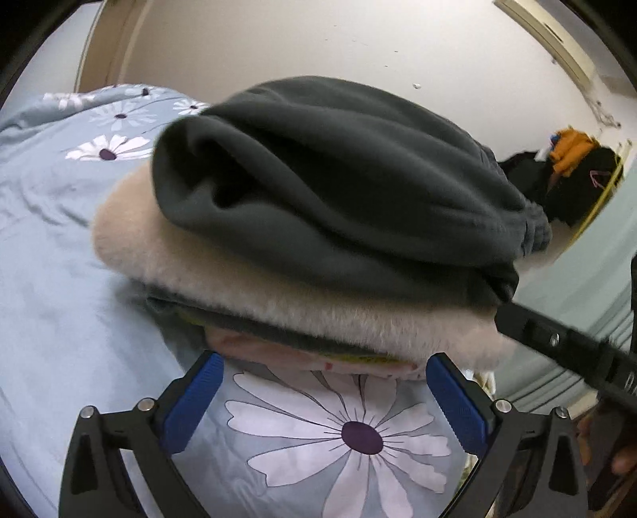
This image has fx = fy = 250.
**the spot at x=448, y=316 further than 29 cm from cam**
no

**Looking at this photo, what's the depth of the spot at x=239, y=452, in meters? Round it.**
0.15 m

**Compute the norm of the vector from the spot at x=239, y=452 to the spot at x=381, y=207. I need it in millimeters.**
195 mm

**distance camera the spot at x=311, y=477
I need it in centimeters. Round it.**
16 cm

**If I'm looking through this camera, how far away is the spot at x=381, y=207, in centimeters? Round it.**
10 cm

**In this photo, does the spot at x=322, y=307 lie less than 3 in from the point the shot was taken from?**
no

